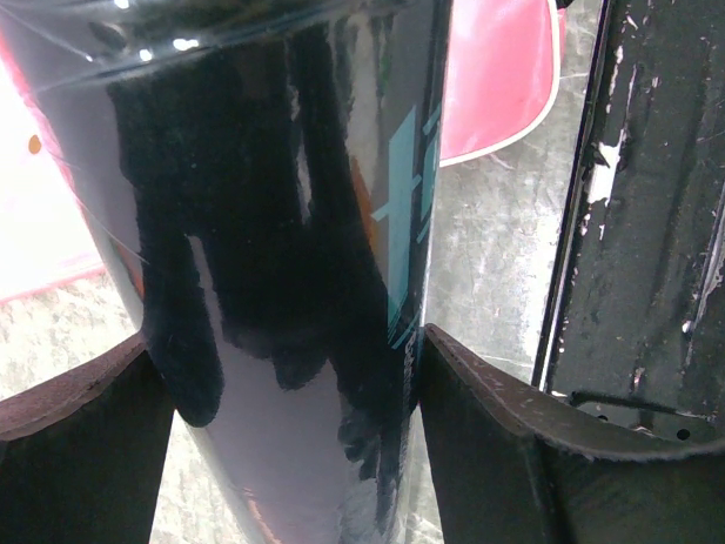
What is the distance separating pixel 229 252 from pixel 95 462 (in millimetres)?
47

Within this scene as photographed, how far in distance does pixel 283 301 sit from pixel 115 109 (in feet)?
0.129

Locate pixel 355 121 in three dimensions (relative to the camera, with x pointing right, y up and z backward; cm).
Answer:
(-0.1, 2.1, -7.3)

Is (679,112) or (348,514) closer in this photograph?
(348,514)

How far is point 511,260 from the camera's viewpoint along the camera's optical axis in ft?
0.916

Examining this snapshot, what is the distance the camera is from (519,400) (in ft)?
0.304

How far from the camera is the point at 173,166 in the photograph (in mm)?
68

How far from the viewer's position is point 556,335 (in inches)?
11.11

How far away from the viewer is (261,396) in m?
0.100

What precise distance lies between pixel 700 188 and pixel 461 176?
11.5 centimetres

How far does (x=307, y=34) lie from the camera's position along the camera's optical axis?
6.3 cm

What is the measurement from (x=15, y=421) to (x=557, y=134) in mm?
264

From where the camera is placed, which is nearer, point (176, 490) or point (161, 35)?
point (161, 35)

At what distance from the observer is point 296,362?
0.311 feet

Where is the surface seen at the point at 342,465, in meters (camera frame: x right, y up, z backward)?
(-0.005, -0.046, -0.121)

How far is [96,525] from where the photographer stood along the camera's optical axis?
0.088 m

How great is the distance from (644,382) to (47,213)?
1.137 ft

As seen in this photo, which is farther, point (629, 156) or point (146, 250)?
point (629, 156)

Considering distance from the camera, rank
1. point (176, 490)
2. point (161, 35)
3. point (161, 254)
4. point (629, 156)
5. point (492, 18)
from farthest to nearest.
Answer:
point (176, 490) → point (629, 156) → point (492, 18) → point (161, 254) → point (161, 35)

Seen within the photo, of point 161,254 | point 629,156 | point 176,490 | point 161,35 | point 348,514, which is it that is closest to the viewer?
point 161,35

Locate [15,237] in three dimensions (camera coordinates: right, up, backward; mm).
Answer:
(-210, 21, -289)

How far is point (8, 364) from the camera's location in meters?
0.324
